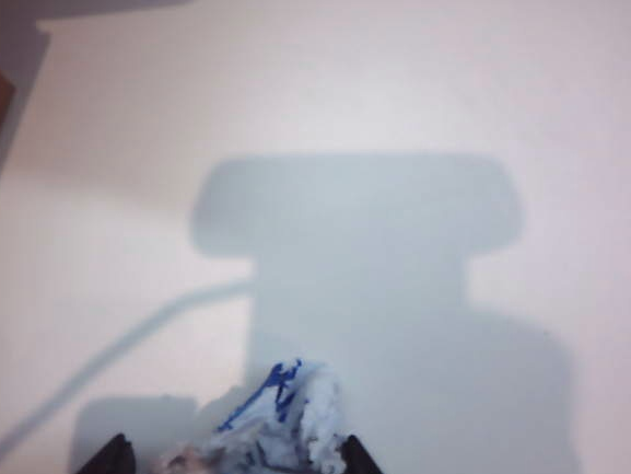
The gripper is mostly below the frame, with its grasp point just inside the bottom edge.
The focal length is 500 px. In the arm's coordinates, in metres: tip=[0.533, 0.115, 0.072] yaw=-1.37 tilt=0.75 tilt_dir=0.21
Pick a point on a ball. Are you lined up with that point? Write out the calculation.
Ball: at (271, 448)
Spot straight below the gripper: (248, 442)
Offset right in the picture ~ 0.005 m
Offset up in the picture ~ -0.001 m
Picture right, in the arm's axes = (cos(yaw), sin(yaw)) = (cos(-1.37), sin(-1.37)) = (0.199, -0.980)
Picture up, in the arm's axes = (-sin(yaw), cos(yaw)) = (0.980, 0.199)
Move = offset right * picture right + offset up * picture up = 0.005 * (0.199, -0.980) + (-0.001) * (0.980, 0.199) = (0.000, -0.005) m
Target = tip + move = (0.533, 0.115) + (0.000, -0.005) = (0.533, 0.110) m
Distance to move = sqrt(0.000**2 + (-0.005)**2) = 0.005 m
Lined up (within 0.02 m)? 0.005 < 0.02, so yes
